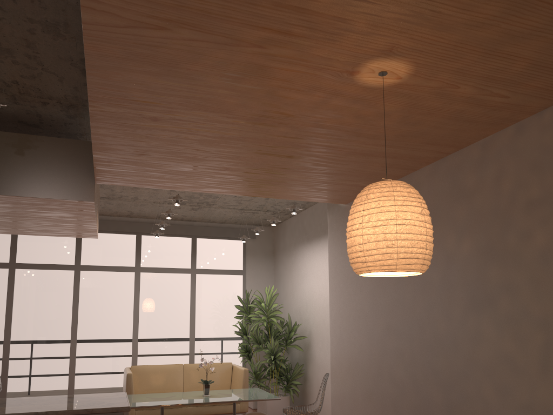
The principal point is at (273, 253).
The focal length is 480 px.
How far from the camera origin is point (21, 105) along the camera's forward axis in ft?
13.6

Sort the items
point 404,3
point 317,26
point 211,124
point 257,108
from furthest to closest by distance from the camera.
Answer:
point 211,124 → point 257,108 → point 317,26 → point 404,3

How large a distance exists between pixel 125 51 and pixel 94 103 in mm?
647

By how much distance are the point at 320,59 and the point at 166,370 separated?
20.2ft

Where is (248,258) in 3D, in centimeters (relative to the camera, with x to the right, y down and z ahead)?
(-49, 8, 943)

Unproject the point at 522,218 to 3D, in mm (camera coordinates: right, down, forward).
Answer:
(1563, -224, 2987)

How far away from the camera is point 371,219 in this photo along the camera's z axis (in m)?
2.17

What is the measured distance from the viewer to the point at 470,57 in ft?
7.51

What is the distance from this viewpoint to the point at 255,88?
260cm

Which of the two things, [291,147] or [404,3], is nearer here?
[404,3]

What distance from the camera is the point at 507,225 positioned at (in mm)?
3098

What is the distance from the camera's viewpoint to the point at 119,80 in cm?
250

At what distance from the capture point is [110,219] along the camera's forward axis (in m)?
8.67

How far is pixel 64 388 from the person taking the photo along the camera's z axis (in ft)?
26.4

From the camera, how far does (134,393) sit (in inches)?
285

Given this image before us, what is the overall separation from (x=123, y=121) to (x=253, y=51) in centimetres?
117

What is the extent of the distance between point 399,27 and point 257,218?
22.6 ft

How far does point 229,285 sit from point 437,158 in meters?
6.04

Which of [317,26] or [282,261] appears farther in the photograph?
[282,261]

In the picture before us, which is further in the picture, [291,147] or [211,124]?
[291,147]

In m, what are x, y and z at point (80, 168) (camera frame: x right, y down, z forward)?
(-1.77, -0.78, 4.38)

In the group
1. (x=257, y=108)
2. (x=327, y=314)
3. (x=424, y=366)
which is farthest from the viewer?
(x=327, y=314)

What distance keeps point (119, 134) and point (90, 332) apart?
591cm
